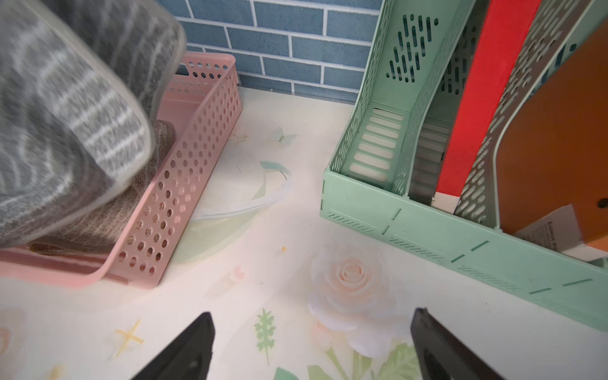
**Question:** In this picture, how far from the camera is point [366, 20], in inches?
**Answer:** 13.1 in

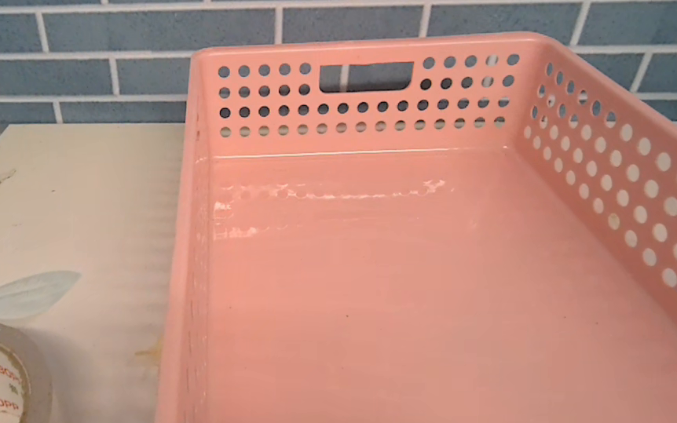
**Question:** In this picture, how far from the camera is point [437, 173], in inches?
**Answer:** 15.3 in

